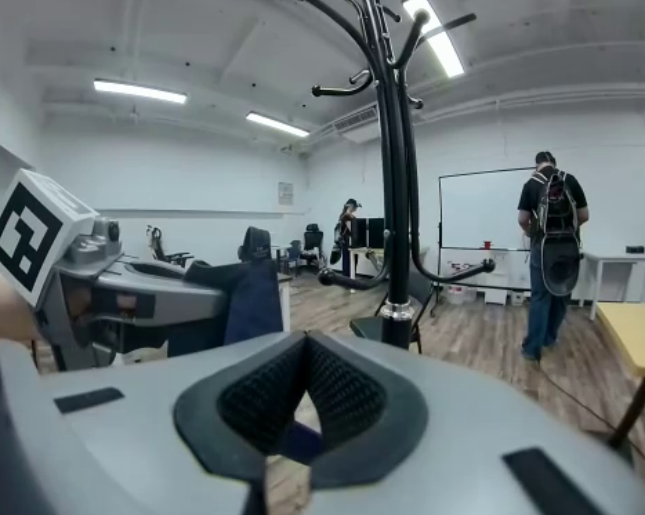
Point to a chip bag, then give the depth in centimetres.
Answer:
I can't see the chip bag here.
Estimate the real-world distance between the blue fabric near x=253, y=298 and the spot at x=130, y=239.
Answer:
Just about 412 centimetres.
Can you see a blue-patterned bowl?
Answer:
Nope.
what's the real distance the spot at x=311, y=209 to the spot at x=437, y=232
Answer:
About 310 centimetres.
